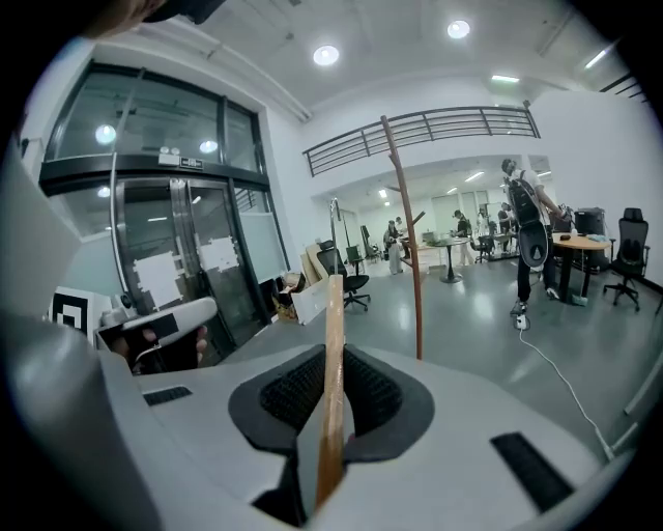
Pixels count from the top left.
Prompt: Point (458, 353) is how far from the camera?
A) 2.5 meters B) 1.2 meters
Response: B) 1.2 meters

Prompt: How far into the scene is point (328, 258), counting from the camera?
A) 2.9 meters B) 1.7 meters
Response: A) 2.9 meters

Prompt: For this image, determine the depth of point (442, 145).
A) 2.7 meters B) 1.9 meters
Response: A) 2.7 meters

Prompt: How far is point (318, 232) to point (322, 253)?
A) 3.8 meters B) 8.2 meters C) 1.8 meters
Response: C) 1.8 meters

Prompt: Could you work out the distance between point (458, 353) and point (442, 145)?
A) 8.5 meters B) 4.2 meters C) 16.9 meters
Response: B) 4.2 meters

Prompt: For this photo, is point (318, 232) or point (260, 224) closer to the camera?
A) point (260, 224) B) point (318, 232)
Response: A) point (260, 224)

Prompt: Could you estimate how far point (251, 251) is from the camera?
A) 2.7 meters B) 5.4 meters
Response: A) 2.7 meters

